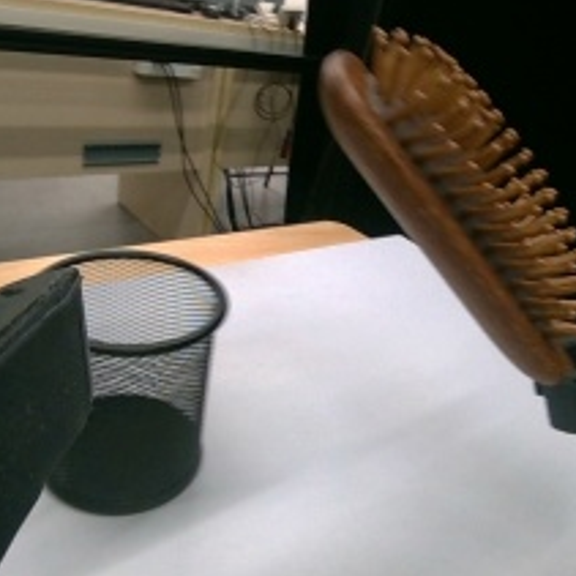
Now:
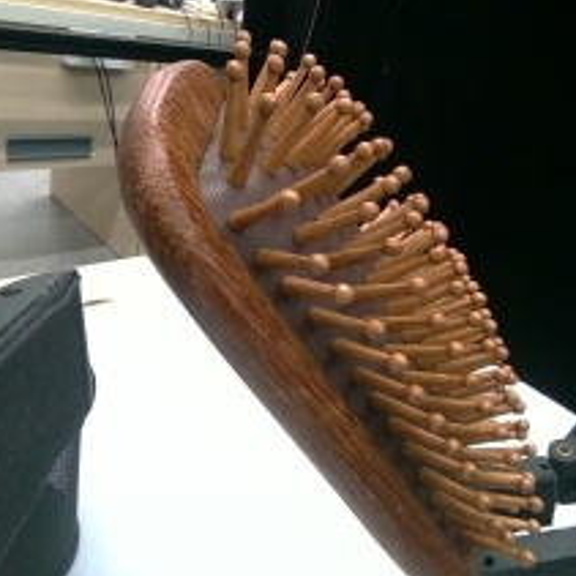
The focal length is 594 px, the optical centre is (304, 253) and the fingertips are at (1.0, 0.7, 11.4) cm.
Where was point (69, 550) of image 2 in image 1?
[189, 473]
